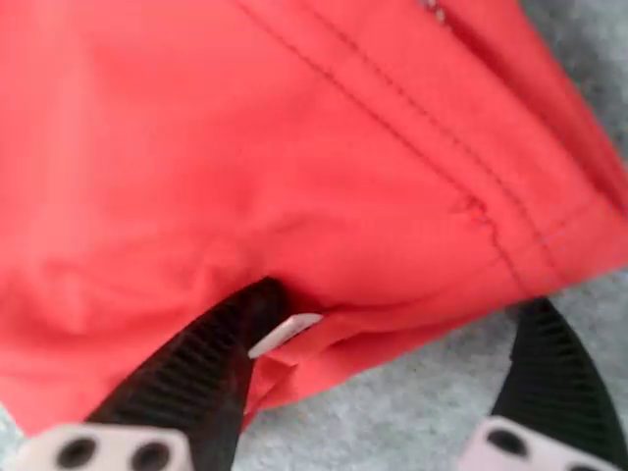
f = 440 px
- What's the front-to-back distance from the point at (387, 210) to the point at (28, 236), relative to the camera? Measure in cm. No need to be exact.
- ~3 centimeters
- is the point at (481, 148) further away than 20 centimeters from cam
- nope
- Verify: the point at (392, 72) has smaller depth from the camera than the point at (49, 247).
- yep
